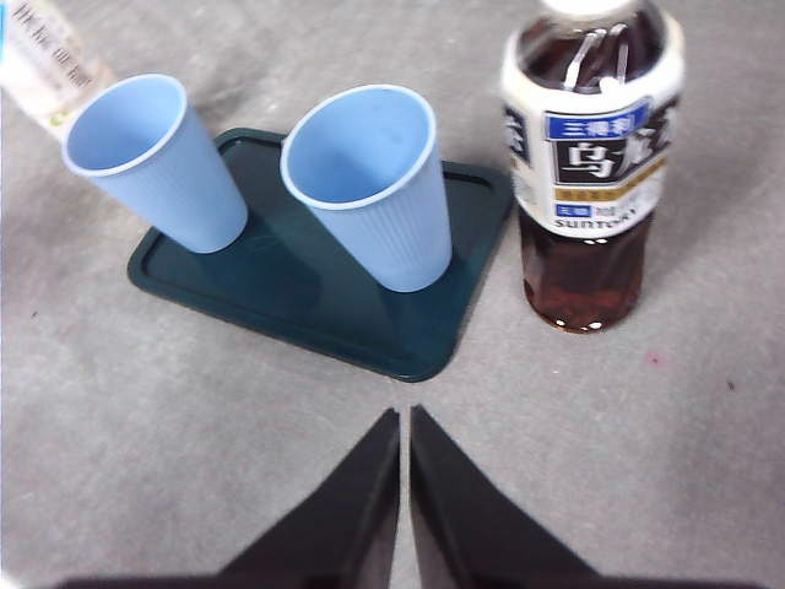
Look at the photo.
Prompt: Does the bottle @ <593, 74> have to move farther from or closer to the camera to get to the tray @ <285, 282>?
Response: farther

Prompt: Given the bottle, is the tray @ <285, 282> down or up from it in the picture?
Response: down

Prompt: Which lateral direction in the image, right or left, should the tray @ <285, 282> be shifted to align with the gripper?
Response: right

